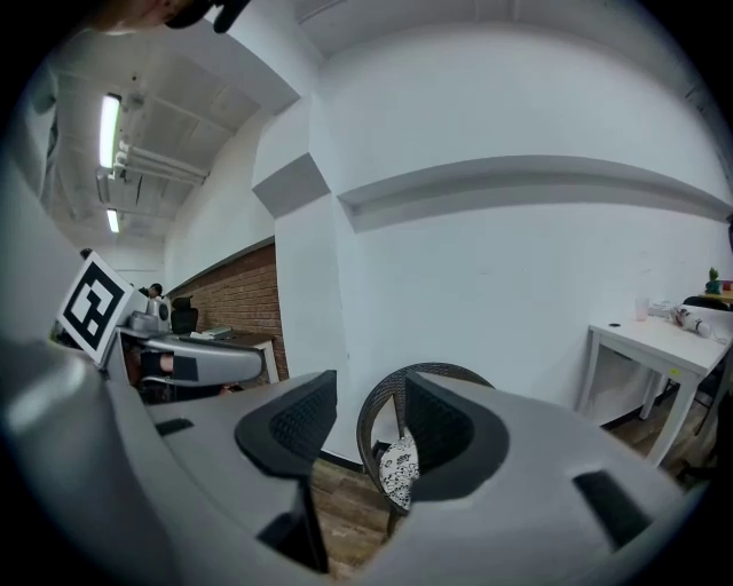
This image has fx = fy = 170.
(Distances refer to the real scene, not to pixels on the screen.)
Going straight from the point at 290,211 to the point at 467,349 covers 44 inches.
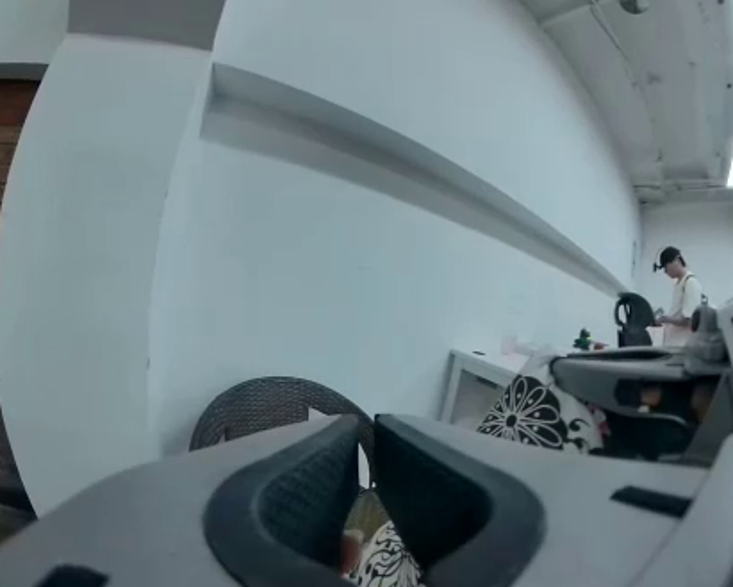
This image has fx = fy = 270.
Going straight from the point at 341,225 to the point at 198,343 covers 23 inches.
